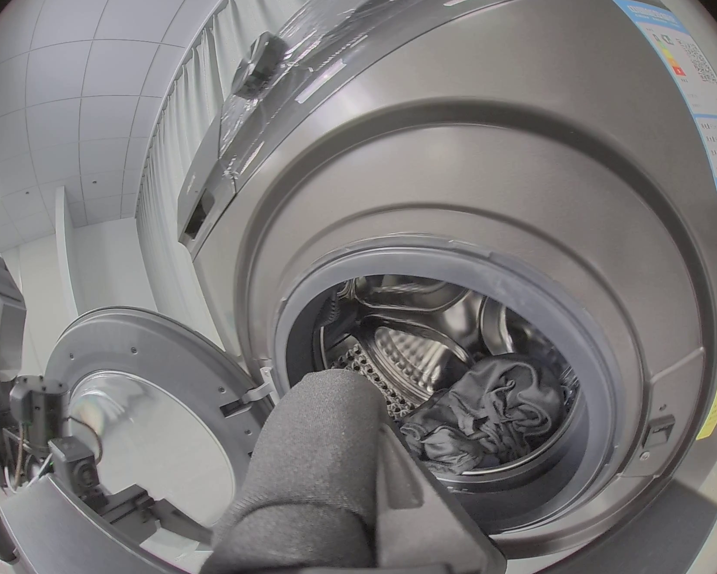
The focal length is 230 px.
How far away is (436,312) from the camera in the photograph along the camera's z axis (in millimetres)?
422

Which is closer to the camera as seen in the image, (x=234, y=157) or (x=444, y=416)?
(x=234, y=157)

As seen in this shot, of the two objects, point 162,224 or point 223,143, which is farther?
point 162,224

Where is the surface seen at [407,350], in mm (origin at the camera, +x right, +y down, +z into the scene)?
(114, 148, 507)

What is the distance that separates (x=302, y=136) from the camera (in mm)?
135

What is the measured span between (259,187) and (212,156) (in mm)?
88

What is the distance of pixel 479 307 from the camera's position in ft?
1.196

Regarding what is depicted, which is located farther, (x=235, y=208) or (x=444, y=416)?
(x=444, y=416)

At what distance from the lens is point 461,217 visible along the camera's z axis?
0.110 m

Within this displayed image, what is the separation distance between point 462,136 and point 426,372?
49.2 centimetres

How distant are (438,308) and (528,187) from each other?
1.144 ft

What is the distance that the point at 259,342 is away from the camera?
267 millimetres

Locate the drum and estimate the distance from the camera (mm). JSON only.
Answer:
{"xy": [423, 343], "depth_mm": 471}

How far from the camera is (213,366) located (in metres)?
0.241

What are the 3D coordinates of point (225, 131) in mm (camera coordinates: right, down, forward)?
(-129, -154, 176)

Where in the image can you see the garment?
[312, 464]

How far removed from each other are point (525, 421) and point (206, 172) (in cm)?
50.2

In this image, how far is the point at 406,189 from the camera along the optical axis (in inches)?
4.77

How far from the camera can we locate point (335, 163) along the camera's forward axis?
139mm
